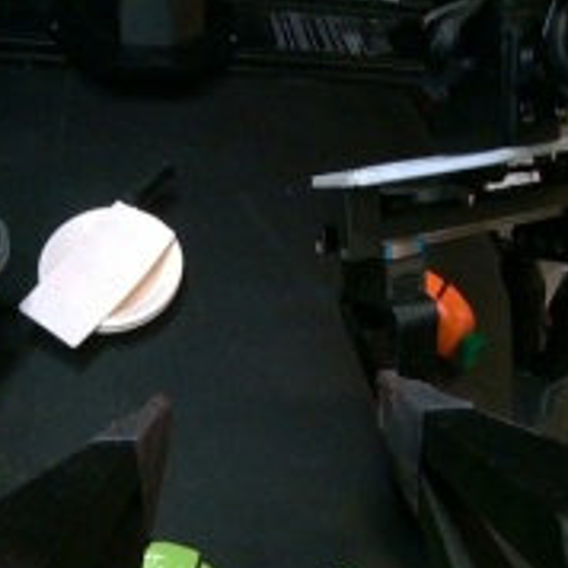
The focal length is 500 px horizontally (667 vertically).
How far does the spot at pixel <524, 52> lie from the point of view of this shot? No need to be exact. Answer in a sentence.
The camera depth at the spot at pixel <524, 52> is 18 centimeters.

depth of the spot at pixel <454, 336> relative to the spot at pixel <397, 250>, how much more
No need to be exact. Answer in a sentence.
The spot at pixel <454, 336> is farther from the camera than the spot at pixel <397, 250> by 19 centimeters.

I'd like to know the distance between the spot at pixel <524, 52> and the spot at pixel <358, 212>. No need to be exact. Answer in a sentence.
The estimated distance from the spot at pixel <358, 212> to the spot at pixel <524, 52> is 7 centimeters.

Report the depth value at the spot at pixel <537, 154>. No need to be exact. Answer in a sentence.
Relative to the camera, the spot at pixel <537, 154> sits at a depth of 19 centimeters.

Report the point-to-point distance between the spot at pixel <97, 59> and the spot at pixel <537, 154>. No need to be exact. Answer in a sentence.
The distance separating the spot at pixel <97, 59> and the spot at pixel <537, 154> is roughly 51 centimeters.

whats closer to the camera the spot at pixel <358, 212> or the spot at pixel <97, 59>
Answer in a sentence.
Between the spot at pixel <358, 212> and the spot at pixel <97, 59>, the one that comes first in depth is the spot at pixel <358, 212>.

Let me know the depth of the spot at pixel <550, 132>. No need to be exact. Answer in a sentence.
The camera sees the spot at pixel <550, 132> at a depth of 19 centimeters.

